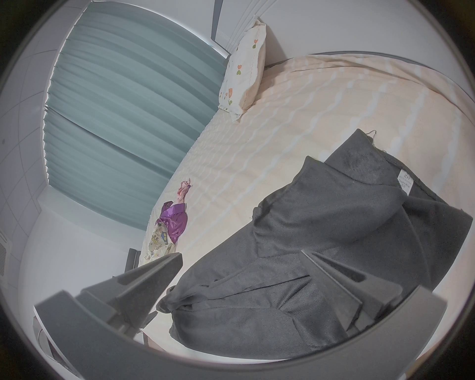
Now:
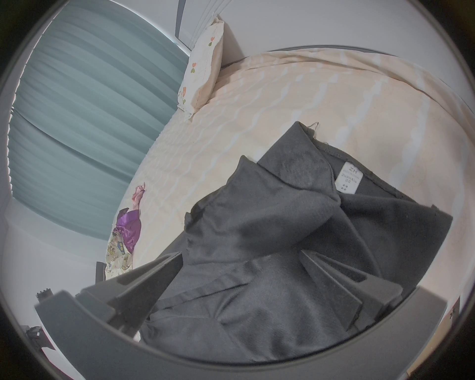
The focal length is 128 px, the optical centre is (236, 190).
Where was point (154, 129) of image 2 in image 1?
[192, 128]
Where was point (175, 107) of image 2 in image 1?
[214, 108]
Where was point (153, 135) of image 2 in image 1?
[191, 134]
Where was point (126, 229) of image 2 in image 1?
[172, 221]
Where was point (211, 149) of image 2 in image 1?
[268, 149]
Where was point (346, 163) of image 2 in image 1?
[402, 170]
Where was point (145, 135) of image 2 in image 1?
[184, 134]
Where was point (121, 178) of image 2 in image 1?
[160, 173]
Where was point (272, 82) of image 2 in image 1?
[323, 86]
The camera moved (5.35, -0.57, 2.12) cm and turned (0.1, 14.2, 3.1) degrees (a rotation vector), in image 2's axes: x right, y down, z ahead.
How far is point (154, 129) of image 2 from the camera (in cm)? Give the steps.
Same point in image 1: (192, 128)
Lens distortion: too large to triangulate
Depth ≈ 120.4 cm
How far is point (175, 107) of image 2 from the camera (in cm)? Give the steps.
Same point in image 1: (214, 108)
Lens distortion: too large to triangulate
Depth ≈ 117.6 cm
